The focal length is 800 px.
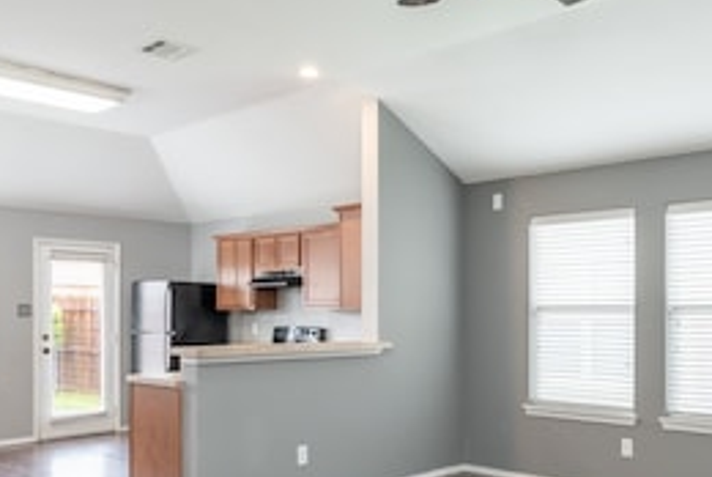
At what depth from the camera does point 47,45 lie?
16.5 ft

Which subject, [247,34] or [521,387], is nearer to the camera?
[247,34]

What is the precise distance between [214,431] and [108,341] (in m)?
4.42

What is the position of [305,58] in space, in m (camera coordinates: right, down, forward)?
(-0.30, -1.11, 5.19)

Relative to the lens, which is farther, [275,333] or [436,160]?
[275,333]

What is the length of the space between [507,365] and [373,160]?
1868 mm

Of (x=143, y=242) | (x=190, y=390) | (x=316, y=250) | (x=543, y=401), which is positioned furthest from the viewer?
(x=143, y=242)

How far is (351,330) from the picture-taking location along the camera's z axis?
7.72 metres

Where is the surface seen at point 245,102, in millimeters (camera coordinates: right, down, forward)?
(-840, -1030, 6385)

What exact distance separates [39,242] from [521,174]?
494 cm

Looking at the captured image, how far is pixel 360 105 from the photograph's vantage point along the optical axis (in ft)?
19.9

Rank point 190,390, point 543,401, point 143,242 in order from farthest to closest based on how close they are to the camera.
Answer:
point 143,242 → point 543,401 → point 190,390

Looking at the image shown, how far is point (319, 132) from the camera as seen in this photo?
6597 mm

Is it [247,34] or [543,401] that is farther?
[543,401]

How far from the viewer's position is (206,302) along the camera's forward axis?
28.4 ft

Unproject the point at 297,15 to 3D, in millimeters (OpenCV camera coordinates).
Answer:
(-300, -1175, 4415)

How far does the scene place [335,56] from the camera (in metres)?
5.11

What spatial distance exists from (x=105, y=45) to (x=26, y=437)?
4.62 meters

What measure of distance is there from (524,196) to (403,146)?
0.99 meters

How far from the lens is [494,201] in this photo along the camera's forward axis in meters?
6.27

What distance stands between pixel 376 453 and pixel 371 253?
1419mm

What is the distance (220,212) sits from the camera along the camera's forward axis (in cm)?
881

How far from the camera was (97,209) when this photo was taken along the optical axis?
8569mm
